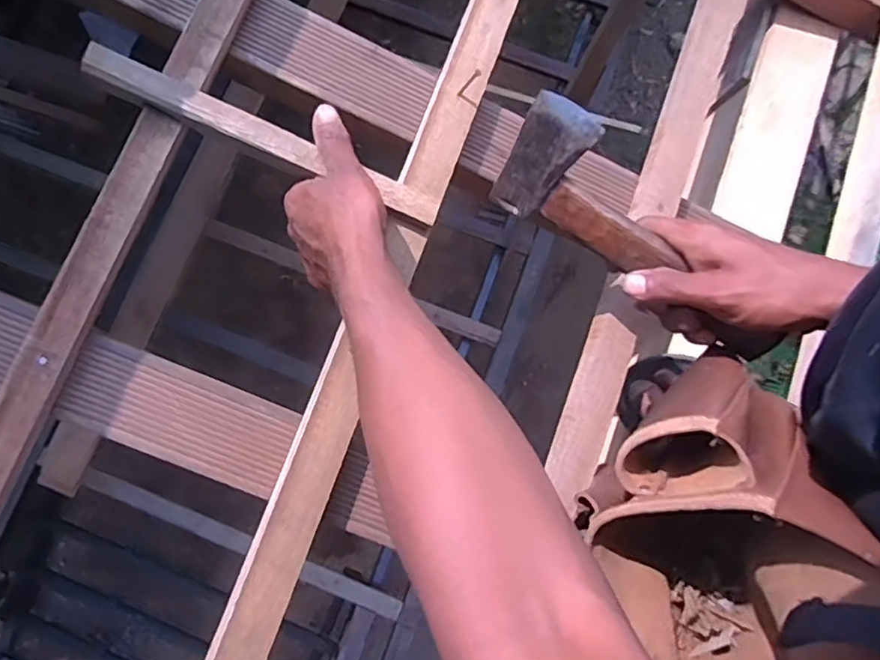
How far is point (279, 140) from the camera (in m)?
0.452
